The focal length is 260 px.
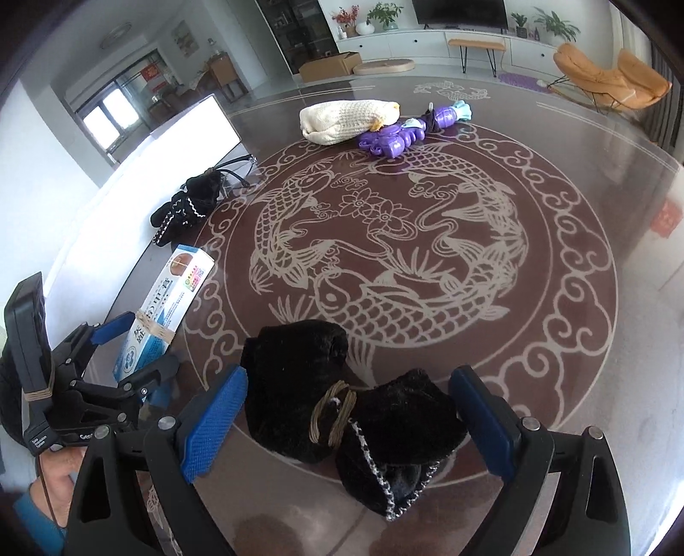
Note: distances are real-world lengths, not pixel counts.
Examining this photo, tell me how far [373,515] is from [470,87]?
18.83 inches

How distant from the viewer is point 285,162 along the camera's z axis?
262 millimetres

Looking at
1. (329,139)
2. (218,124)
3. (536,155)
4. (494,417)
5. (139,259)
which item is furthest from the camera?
(218,124)

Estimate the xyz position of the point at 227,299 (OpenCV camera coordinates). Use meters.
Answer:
(-0.090, 0.004, 0.184)

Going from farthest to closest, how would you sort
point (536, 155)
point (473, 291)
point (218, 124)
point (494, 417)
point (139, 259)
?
point (218, 124) → point (139, 259) → point (536, 155) → point (473, 291) → point (494, 417)

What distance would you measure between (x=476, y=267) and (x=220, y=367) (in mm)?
173

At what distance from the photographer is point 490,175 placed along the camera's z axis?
0.170 meters

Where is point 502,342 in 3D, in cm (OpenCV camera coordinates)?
(7.9, 2.5, 11.5)

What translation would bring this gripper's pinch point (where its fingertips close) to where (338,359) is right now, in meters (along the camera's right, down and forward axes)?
(-0.005, -0.004, 0.001)

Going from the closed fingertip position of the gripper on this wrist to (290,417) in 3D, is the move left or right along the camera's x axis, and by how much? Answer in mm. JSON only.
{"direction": "left", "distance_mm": 26}

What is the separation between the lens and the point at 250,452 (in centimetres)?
12.4

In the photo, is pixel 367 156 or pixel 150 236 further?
pixel 150 236

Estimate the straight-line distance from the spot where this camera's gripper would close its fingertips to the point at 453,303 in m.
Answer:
0.065

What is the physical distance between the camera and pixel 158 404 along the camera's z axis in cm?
15.4

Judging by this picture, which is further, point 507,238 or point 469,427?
point 507,238

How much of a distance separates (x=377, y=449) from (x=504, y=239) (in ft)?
0.455

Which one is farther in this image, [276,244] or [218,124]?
[218,124]

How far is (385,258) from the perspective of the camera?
0.160 metres

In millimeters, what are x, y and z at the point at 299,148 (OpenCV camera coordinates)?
(-55, -170, 270)

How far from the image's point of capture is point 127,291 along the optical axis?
254 mm

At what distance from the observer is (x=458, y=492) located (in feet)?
0.287

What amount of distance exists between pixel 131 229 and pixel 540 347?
0.429m

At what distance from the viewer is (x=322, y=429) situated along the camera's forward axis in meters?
0.101

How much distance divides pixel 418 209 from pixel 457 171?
5.6 centimetres

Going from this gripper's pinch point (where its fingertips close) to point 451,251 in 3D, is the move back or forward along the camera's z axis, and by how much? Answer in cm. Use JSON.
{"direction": "forward", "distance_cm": 2.0}

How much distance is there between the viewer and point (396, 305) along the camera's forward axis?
143 millimetres

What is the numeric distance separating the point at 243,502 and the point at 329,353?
10.8 centimetres
